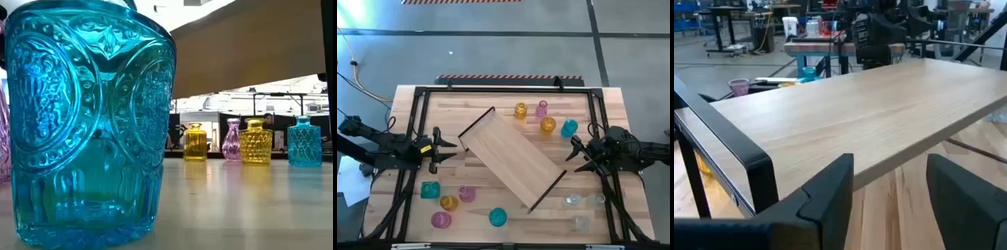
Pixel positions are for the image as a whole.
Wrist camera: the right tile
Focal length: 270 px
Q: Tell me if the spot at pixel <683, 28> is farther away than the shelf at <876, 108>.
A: Yes
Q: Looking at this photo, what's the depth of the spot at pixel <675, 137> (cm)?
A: 54.9cm
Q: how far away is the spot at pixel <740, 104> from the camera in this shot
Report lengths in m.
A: 0.283m
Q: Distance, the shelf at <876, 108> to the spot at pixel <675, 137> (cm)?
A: 45.2cm
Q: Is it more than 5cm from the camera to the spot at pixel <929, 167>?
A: Yes
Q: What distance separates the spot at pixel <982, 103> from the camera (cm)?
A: 26.4cm
